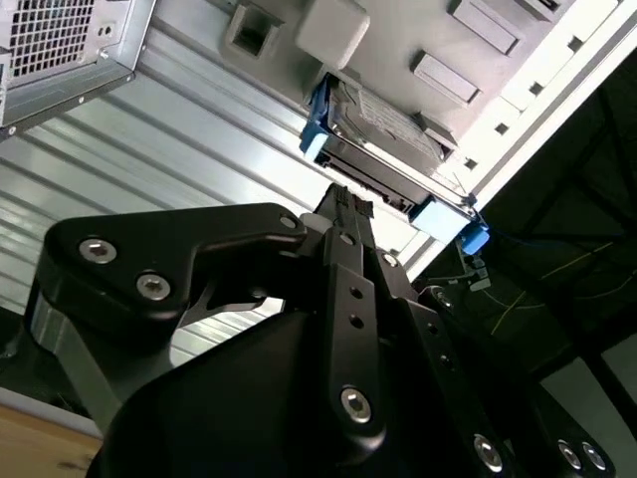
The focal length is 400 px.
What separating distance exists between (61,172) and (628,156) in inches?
56.54

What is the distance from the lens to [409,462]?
2.61 inches

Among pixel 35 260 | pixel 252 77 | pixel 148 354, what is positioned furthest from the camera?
pixel 35 260

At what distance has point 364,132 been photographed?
0.22 m

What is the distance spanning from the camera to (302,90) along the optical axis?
1.094 ft

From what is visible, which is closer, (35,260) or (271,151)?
(271,151)

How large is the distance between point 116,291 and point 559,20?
363mm

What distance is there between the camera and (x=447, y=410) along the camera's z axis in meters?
0.07

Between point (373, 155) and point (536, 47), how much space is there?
0.20 meters

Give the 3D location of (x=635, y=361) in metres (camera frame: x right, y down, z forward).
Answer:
(1.137, 0.446, 1.390)

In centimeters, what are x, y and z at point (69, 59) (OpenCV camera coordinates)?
(-16.3, -11.7, 25.6)

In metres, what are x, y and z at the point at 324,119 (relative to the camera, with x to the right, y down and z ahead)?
(0.004, -0.062, 0.207)

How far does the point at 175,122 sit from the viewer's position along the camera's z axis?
360 mm

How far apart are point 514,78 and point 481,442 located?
33.6 cm

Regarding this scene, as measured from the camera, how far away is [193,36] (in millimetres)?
319

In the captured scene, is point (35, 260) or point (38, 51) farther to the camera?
point (35, 260)

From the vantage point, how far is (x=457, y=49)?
0.31 meters

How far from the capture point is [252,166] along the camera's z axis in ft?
1.25

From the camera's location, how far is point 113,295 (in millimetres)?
67

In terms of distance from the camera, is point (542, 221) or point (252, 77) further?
point (542, 221)

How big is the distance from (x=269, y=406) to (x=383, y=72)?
307 mm

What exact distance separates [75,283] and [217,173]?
1.087ft

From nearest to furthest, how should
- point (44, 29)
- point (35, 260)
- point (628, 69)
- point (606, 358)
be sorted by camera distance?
point (44, 29) → point (35, 260) → point (628, 69) → point (606, 358)
